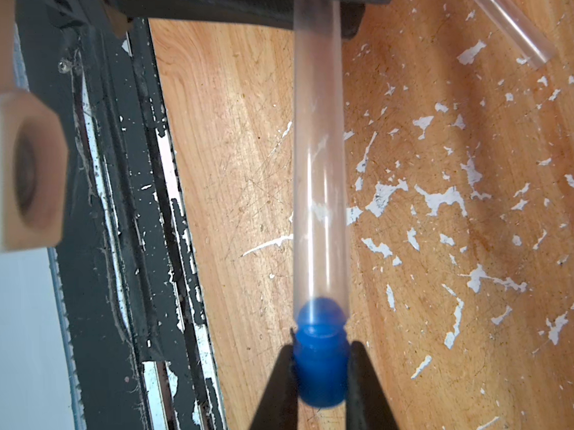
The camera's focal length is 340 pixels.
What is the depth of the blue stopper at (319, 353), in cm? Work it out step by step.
Actual size ~ 1.4 cm
Edges: (293, 353), (349, 353)
Size in pixels = 349 - 293 = 56 px
Distance from the camera = focal length * actual size / size in pixels = 340 * 1.4 / 56 = 8.5 cm
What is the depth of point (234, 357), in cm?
25.2
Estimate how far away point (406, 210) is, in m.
0.236
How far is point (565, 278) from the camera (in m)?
0.219
